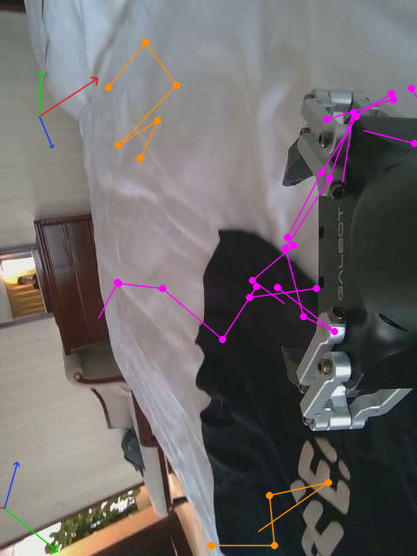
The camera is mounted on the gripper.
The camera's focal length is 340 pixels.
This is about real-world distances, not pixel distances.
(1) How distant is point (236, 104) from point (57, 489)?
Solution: Around 444.0 centimeters
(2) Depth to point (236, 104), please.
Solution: Around 29.9 centimeters
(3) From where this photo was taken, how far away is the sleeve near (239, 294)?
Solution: Around 37.0 centimeters
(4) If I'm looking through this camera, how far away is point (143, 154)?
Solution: Around 51.8 centimeters
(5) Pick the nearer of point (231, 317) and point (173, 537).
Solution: Point (231, 317)
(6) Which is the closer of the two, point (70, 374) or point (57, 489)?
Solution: Point (70, 374)
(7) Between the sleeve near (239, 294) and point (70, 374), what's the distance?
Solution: Around 271.6 centimeters
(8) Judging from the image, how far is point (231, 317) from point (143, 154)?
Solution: Around 29.4 centimeters
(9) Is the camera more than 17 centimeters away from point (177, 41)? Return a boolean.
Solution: True
